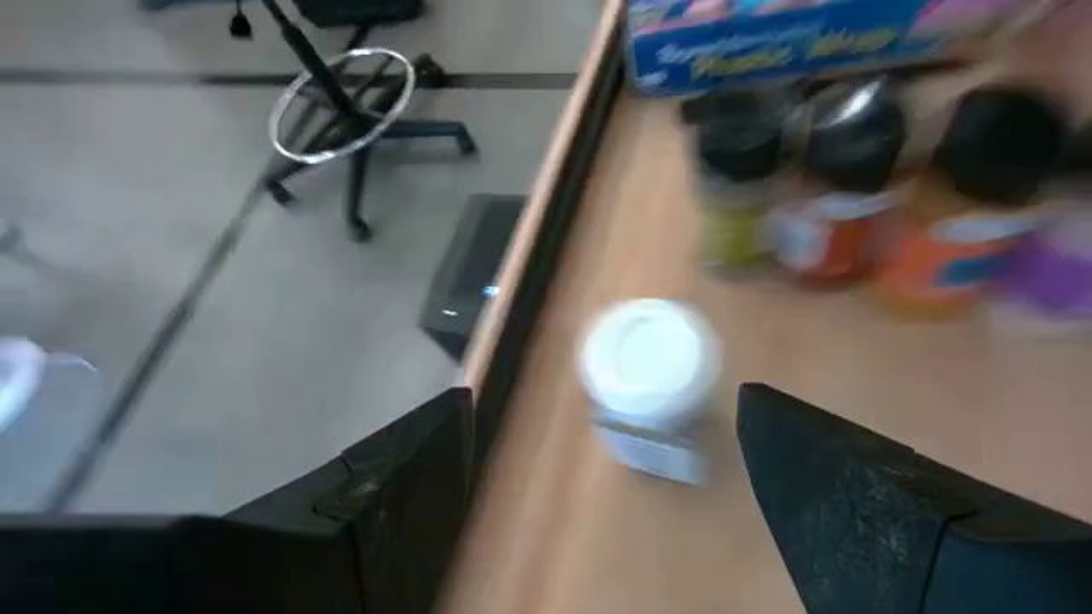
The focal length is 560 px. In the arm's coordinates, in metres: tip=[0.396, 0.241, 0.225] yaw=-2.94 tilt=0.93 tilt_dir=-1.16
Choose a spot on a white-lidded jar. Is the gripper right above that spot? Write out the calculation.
White-lidded jar: at (649, 379)
Going straight down, the gripper lands at: (675, 545)
Error right in the picture ≈ 0.004 m
Error up in the picture ≈ 0.036 m
Picture right, in the arm's axes = (cos(yaw), sin(yaw)) = (cos(-2.94), sin(-2.94)) = (-0.980, -0.200)
Picture up, in the arm's axes = (-sin(yaw), cos(yaw)) = (0.200, -0.980)
Move = error right * picture right + error up * picture up = 0.004 * (-0.980, -0.200) + 0.036 * (0.200, -0.980) = (0.003, -0.036) m
Target = tip + move = (0.396, 0.241) + (0.003, -0.036) = (0.399, 0.205) m
Distance to move = sqrt(0.003^2 + (-0.036)^2) = 0.036 m
Lined up (within 0.02 m)? 0.036 >= 0.02, so no
